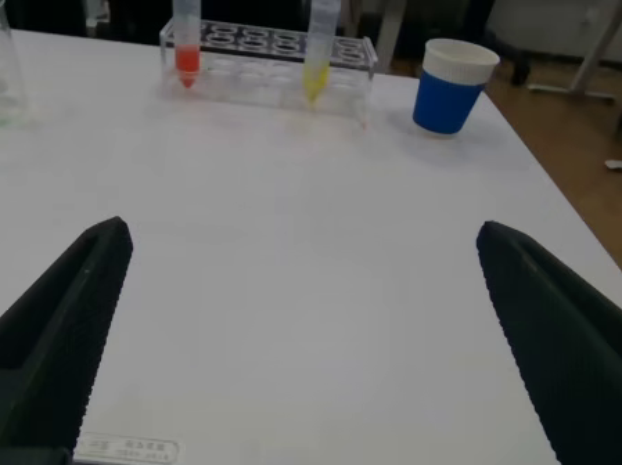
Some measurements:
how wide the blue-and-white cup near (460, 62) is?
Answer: approx. 64 millimetres
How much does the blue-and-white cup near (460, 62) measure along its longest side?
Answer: approx. 101 millimetres
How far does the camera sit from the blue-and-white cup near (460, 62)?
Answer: approx. 454 millimetres
